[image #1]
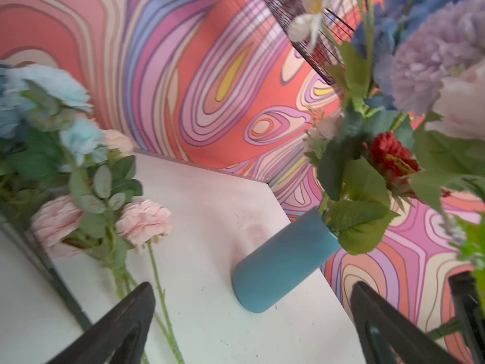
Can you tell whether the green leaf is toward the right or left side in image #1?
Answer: left
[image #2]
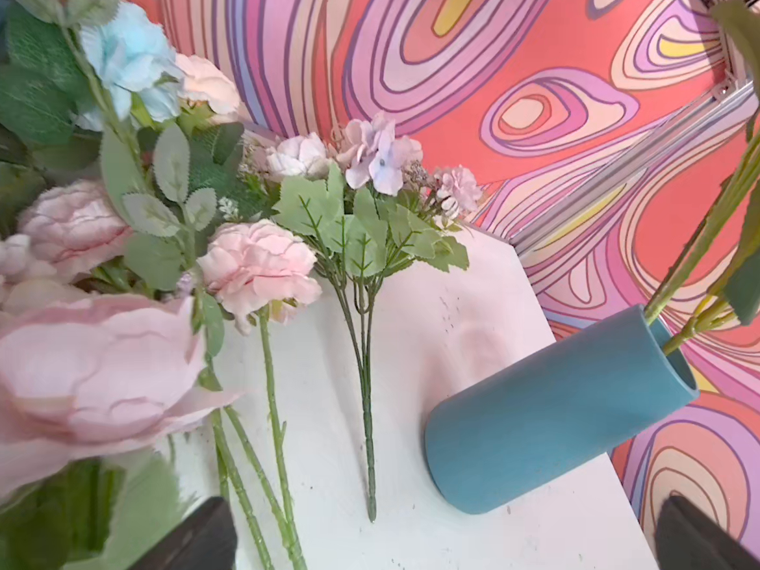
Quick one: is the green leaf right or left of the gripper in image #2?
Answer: left
